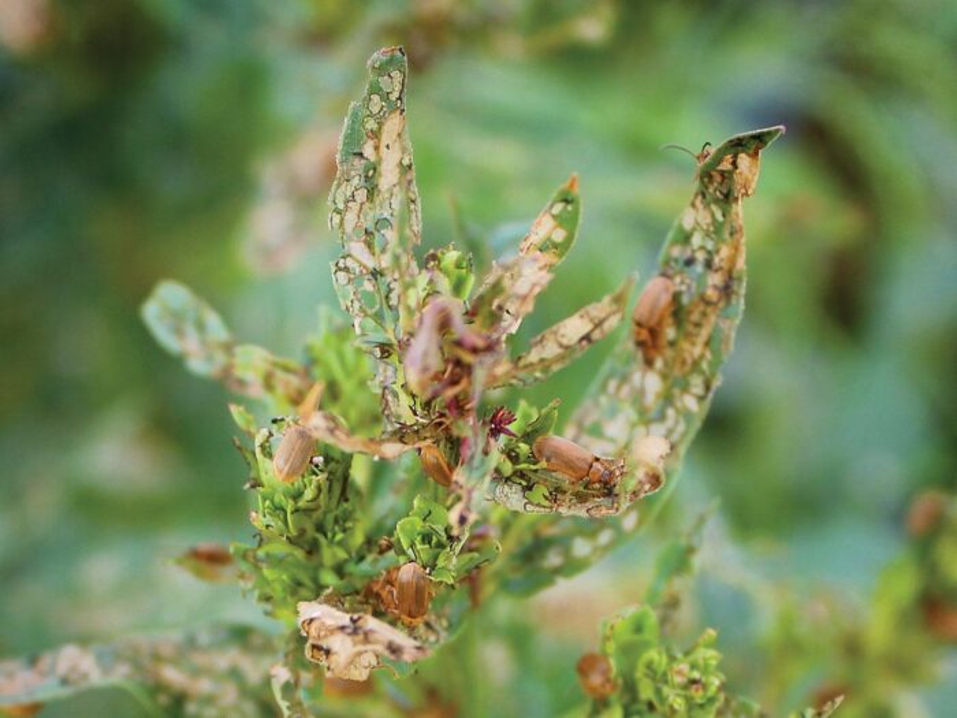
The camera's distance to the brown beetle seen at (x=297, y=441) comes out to 3.9 inches.
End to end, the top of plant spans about 1.7 inches.
